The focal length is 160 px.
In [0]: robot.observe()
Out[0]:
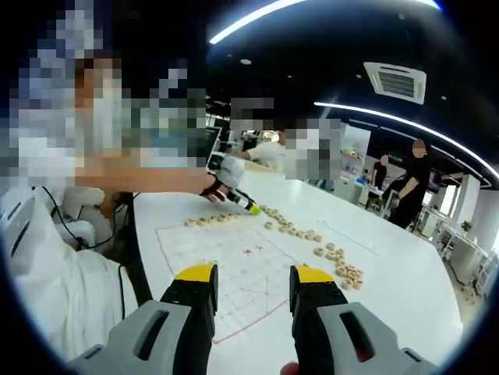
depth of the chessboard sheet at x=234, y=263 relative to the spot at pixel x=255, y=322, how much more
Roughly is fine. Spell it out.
Twelve centimetres.
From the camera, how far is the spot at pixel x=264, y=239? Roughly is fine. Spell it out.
Forty-one centimetres.
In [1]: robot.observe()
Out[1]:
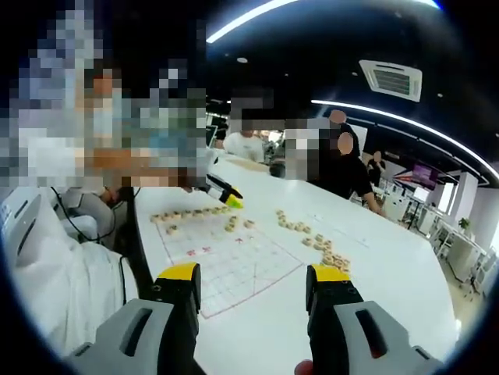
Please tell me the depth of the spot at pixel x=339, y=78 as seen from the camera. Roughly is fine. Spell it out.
Two hundred thirty-five centimetres.
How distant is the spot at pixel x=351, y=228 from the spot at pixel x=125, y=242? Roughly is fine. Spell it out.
Seventy-four centimetres.
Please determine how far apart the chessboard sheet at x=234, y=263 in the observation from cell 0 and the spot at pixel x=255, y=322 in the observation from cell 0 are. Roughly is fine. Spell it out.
Fourteen centimetres.
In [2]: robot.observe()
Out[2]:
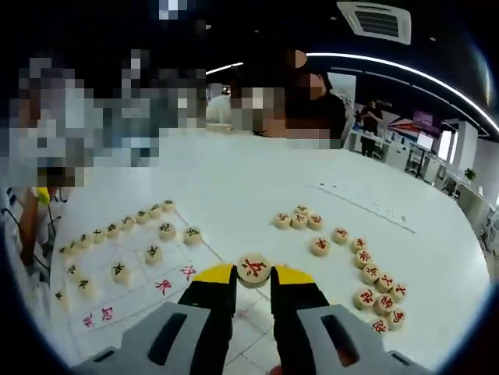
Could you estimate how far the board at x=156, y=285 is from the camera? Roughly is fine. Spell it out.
Fourteen centimetres.
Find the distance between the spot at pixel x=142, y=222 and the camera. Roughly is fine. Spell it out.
Twenty-two centimetres.
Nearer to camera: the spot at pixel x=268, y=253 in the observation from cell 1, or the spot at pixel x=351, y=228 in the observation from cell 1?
The spot at pixel x=268, y=253 in the observation from cell 1.
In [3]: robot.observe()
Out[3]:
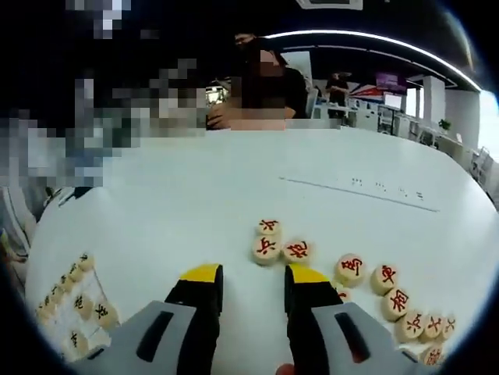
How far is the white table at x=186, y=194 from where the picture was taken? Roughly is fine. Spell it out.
Twenty-five centimetres.
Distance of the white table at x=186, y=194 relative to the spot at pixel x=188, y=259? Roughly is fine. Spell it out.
Thirteen centimetres.
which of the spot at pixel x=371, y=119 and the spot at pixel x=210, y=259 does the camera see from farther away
The spot at pixel x=371, y=119.
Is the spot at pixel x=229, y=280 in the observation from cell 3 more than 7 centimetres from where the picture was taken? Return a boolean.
True
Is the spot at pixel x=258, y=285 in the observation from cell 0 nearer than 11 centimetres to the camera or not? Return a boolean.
False
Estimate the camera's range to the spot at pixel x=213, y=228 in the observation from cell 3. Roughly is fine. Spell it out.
Eighteen centimetres.
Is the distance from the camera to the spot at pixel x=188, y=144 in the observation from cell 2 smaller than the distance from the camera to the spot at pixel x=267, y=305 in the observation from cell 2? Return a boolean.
False
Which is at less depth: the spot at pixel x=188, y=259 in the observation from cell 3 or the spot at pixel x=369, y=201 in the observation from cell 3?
The spot at pixel x=188, y=259 in the observation from cell 3.
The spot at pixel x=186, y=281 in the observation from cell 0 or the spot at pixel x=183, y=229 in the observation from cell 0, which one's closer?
The spot at pixel x=186, y=281 in the observation from cell 0.
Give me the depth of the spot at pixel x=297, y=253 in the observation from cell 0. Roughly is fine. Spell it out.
Thirty-seven centimetres.
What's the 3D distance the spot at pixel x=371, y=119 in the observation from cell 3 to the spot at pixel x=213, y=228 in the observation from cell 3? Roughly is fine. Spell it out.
Two hundred ninety-one centimetres.
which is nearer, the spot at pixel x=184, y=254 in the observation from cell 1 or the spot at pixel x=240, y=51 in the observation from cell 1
The spot at pixel x=184, y=254 in the observation from cell 1.
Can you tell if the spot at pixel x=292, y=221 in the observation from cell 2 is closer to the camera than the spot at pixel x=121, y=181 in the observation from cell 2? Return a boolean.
True
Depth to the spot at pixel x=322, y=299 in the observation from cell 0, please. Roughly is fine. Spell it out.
Six centimetres.
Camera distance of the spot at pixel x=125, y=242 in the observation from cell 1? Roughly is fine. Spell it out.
Twenty-five centimetres.
